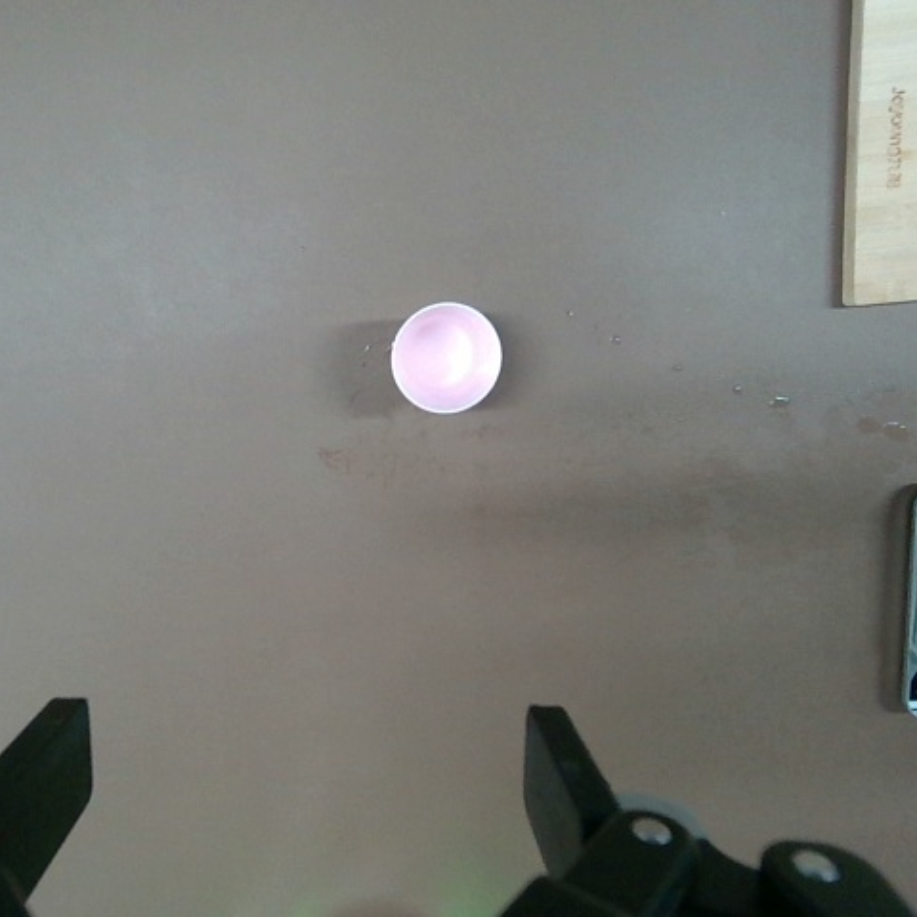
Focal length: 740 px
My fingers vs the pink cup: how far apart, left to right?
Answer:
3.2 inches to the right
Up or down relative to the camera picture to get the arm pointing at the pink cup?
Answer:
up
How far ahead of the fingertips, along the approach axis, is the pink cup?
Answer:
16.4 inches
